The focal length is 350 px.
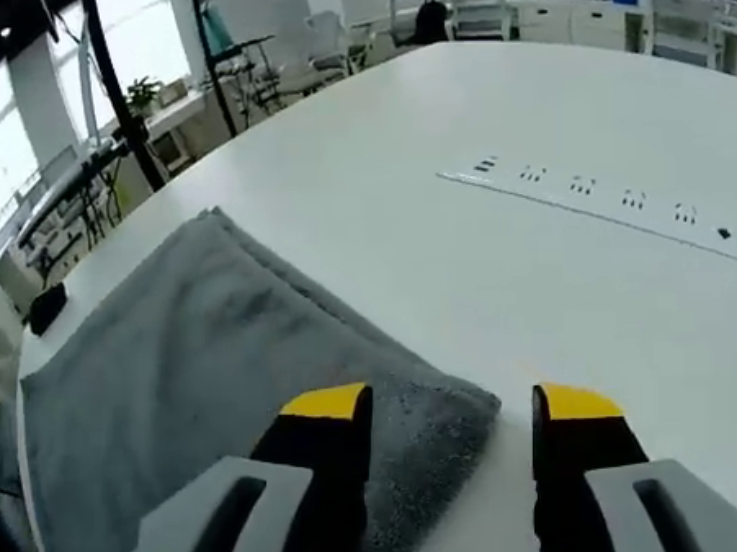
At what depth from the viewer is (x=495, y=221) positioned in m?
0.218

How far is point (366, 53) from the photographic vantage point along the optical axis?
9.702ft

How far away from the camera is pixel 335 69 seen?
2.624 metres

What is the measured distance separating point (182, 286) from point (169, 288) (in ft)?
0.065

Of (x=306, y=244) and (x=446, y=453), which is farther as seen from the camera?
(x=306, y=244)

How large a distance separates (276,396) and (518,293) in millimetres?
142

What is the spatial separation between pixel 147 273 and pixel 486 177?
34.9 cm

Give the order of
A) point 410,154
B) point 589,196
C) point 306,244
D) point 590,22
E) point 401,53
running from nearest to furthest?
point 589,196 < point 306,244 < point 410,154 < point 590,22 < point 401,53

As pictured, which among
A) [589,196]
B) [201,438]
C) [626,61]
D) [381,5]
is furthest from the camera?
[381,5]

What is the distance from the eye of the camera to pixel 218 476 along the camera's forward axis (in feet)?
0.209

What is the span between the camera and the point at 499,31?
1.919m

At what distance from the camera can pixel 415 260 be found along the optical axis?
0.710 ft

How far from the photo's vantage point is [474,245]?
8.25 inches

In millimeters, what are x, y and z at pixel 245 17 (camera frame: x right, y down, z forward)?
(-1840, -3245, 3408)

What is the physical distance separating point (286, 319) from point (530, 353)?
14.3 cm

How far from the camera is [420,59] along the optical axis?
0.648m

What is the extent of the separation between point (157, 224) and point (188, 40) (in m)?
4.550

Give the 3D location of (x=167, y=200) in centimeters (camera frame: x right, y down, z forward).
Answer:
(-31.3, -10.1, 45.4)

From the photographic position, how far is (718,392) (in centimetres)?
9.0

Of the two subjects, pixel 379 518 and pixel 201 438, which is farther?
pixel 201 438

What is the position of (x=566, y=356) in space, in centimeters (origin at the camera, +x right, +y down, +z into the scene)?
(9.0, 4.1, 14.0)

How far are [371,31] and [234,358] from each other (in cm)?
361.0

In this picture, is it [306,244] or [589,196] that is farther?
[306,244]
